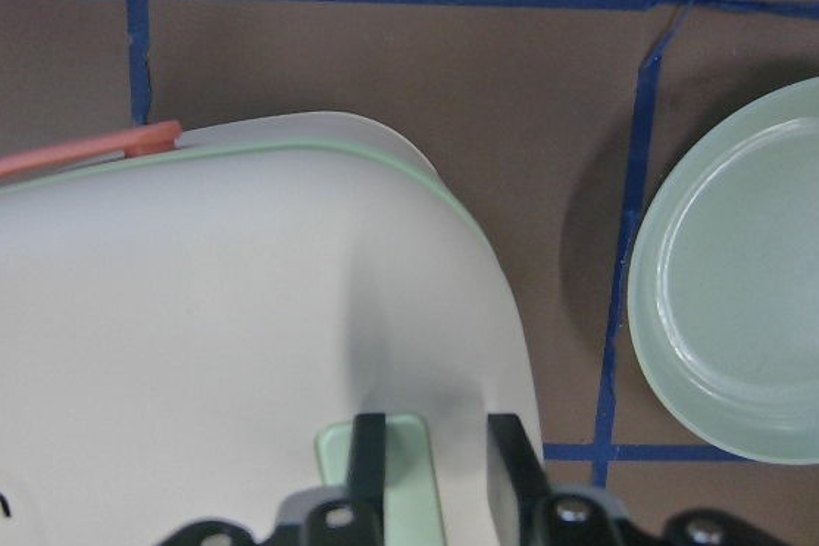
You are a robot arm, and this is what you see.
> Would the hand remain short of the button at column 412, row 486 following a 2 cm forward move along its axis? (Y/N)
N.
